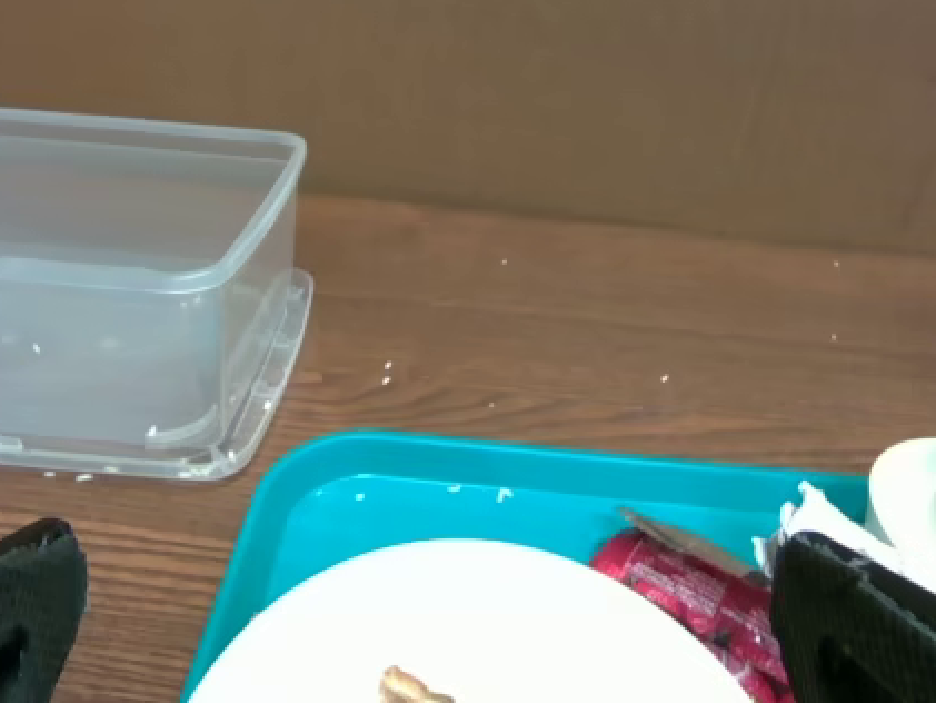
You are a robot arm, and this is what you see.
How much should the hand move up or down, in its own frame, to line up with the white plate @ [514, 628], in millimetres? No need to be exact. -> 146 mm down.
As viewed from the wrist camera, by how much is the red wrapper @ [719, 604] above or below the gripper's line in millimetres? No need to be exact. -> 148 mm down.
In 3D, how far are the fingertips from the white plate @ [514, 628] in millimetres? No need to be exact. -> 186 mm.
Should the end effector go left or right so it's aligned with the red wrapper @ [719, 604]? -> Right.
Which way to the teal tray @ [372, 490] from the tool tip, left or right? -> Left.
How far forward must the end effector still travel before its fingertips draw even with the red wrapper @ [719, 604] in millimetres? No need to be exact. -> 123 mm.
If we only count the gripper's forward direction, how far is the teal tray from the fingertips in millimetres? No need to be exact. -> 188 mm.
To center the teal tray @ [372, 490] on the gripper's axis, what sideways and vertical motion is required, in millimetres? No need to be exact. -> 26 mm left and 149 mm down.
